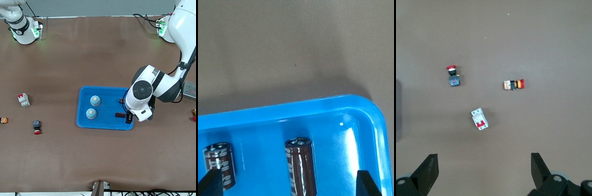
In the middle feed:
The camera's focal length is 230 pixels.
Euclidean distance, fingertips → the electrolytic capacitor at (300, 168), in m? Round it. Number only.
0.07
